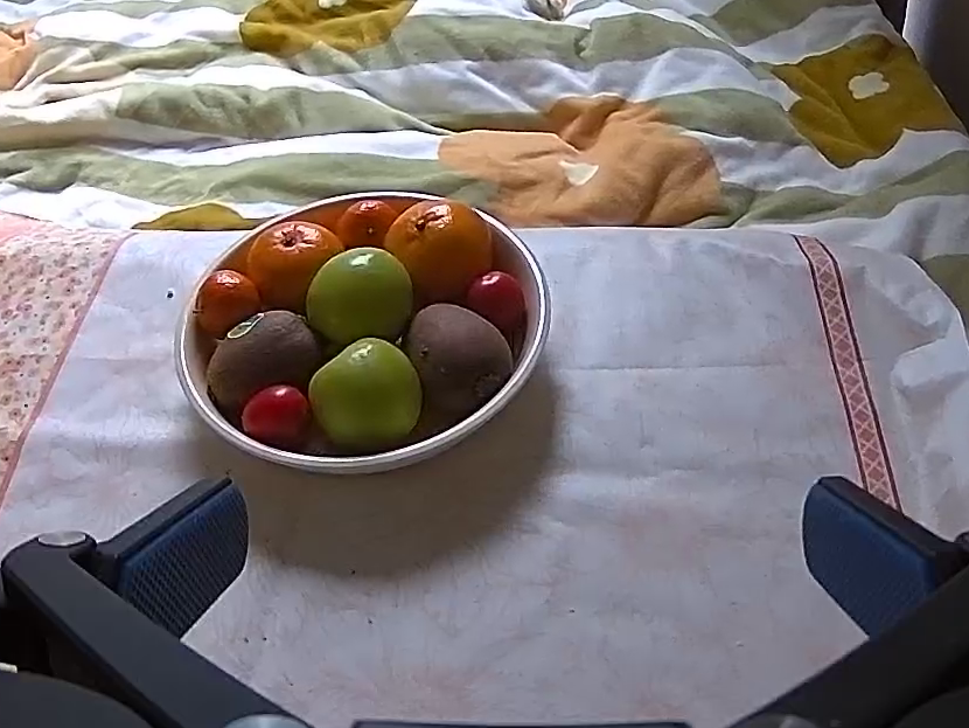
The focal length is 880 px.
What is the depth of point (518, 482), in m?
0.414
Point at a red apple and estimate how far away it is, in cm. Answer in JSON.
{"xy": [495, 296], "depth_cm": 45.6}
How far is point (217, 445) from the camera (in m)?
0.432
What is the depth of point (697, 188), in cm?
84.6
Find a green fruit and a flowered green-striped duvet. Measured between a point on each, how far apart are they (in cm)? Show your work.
Green fruit: at (366, 396), depth ~ 39.8 cm
Flowered green-striped duvet: at (683, 59), depth ~ 97.1 cm
Difference across the image ~ 40.4 cm
Depth difference = 97.1 - 39.8 = 57.3 cm
Distance = sqrt(difference across the image**2 + depth difference**2) = sqrt(40.4**2 + 57.3**2) = 70.1 cm
